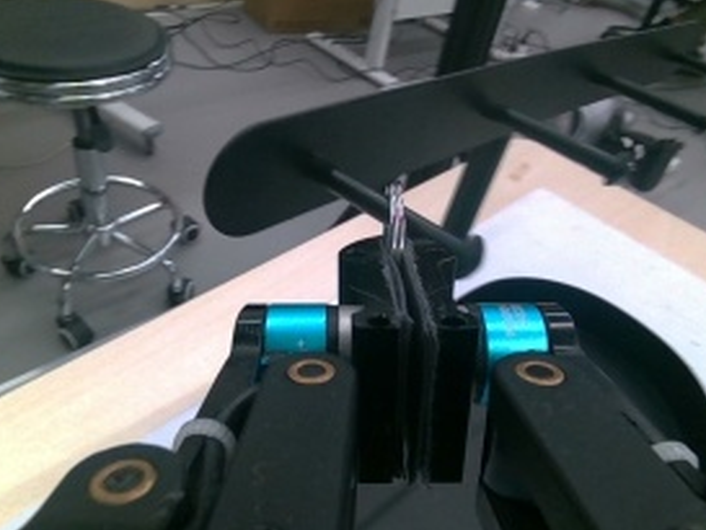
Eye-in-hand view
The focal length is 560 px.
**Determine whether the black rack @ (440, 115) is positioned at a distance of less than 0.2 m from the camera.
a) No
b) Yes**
b

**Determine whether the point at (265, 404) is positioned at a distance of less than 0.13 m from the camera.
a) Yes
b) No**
a

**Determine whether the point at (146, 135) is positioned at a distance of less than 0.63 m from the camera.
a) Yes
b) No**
b

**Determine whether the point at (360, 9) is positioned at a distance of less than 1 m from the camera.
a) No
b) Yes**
a

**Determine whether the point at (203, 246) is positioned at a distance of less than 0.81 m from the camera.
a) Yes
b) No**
b

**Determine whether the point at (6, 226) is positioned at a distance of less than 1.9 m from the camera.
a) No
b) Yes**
b

